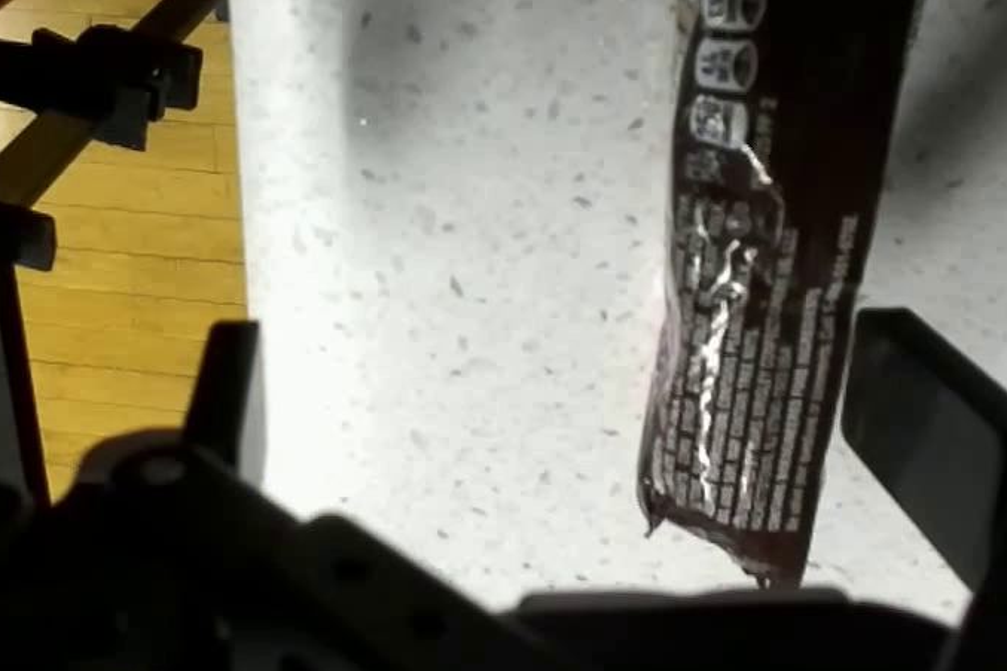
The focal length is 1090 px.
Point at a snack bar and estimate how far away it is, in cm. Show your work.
Position in the image: (766, 231)
Endpoints: (673, 119), (889, 154)
Size in pixels = sqrt((889 - 673)**2 + (154 - 119)**2) = 219 px
Actual size ~ 2.9 cm
Distance from the camera = focal length * actual size / size in pixels = 1090 * 2.9 / 219 = 14.4 cm
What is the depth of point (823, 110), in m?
0.146
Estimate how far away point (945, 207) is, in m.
0.178
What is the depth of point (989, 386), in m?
0.130
